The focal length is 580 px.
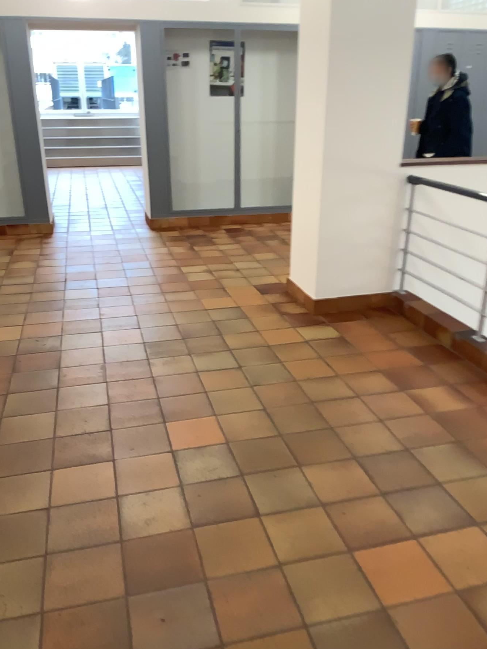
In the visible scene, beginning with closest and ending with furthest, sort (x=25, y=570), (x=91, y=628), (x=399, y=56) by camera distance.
(x=91, y=628)
(x=25, y=570)
(x=399, y=56)

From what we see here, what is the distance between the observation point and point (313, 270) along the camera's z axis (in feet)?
13.6

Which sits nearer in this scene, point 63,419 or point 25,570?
point 25,570

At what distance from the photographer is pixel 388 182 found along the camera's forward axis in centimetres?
399

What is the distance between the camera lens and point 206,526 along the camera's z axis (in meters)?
2.13

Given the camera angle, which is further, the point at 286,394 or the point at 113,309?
the point at 113,309

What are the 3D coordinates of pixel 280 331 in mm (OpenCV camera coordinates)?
(248, 46, 3850)

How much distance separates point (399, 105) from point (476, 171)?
0.78 metres

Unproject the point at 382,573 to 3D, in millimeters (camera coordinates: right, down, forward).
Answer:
(458, 819, 1922)

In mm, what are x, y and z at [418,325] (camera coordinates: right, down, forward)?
(1166, 10, 3891)

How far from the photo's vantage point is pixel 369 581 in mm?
1889

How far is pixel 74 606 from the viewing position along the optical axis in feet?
5.87

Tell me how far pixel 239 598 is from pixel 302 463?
772 mm

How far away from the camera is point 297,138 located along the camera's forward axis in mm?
4135

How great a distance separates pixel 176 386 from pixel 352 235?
5.67 ft

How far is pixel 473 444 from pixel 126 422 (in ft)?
5.26

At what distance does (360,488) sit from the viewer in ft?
7.67

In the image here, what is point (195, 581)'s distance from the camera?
1883mm

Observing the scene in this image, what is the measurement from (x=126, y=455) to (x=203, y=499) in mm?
458

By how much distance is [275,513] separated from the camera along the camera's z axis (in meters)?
2.20

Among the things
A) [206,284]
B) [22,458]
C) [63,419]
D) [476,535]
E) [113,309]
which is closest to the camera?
[476,535]

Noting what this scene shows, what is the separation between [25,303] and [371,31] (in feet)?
9.91

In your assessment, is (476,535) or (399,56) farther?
(399,56)
